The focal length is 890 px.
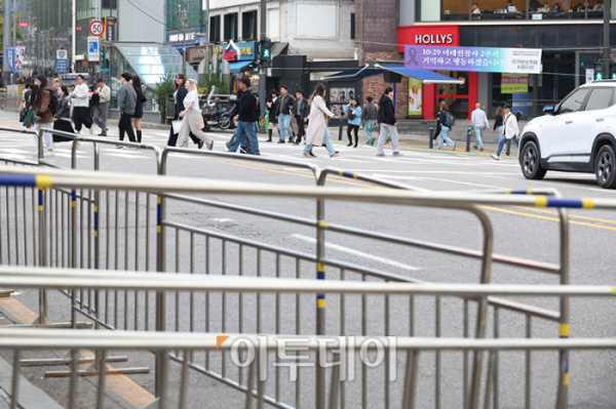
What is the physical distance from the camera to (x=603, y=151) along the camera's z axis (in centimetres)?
1552

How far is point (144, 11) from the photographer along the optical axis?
73.6 metres

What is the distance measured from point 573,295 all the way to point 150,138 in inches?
1100

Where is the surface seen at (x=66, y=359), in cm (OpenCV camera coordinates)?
(-140, 90, 519)

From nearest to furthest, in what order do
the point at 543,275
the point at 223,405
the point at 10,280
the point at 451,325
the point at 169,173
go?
the point at 10,280
the point at 223,405
the point at 451,325
the point at 543,275
the point at 169,173

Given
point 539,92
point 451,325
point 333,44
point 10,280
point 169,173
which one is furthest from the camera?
point 333,44

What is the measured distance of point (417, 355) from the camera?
2.78 m

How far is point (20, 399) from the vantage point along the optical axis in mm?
4473

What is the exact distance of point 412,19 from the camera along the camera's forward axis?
44250 millimetres

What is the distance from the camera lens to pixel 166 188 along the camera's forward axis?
7.89 ft

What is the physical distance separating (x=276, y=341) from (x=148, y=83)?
44.3 metres

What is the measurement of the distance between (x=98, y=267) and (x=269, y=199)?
5.09 m

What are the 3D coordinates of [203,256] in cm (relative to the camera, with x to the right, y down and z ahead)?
(-66, 33, 564)

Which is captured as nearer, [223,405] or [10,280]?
[10,280]

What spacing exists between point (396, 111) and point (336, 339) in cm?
4188

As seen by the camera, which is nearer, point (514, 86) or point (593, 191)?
point (593, 191)

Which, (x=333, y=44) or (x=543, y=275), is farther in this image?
(x=333, y=44)

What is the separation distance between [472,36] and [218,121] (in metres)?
13.5

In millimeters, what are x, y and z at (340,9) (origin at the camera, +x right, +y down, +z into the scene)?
(1782, -10748, 49219)

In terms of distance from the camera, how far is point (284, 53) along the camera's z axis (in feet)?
159

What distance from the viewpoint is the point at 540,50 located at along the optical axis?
3606 centimetres

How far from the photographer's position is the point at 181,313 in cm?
556

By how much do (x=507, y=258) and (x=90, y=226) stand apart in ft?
11.3
